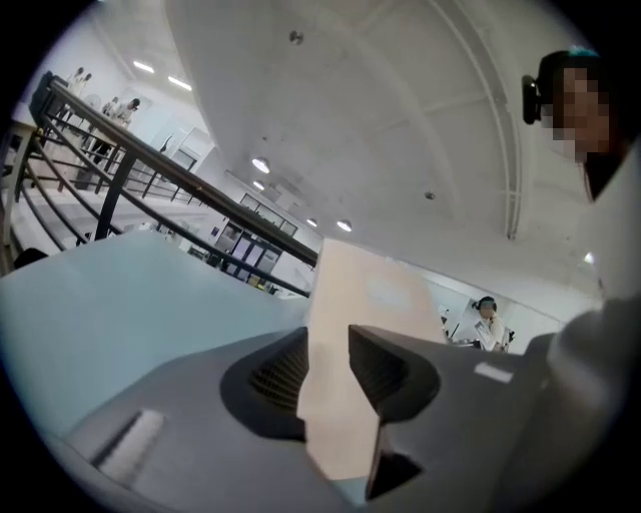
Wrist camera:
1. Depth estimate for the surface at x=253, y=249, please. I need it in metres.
6.331 metres
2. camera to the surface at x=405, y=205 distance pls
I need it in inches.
146.9 inches
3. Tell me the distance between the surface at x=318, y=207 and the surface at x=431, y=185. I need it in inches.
167.4 inches
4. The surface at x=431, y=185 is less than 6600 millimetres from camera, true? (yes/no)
yes
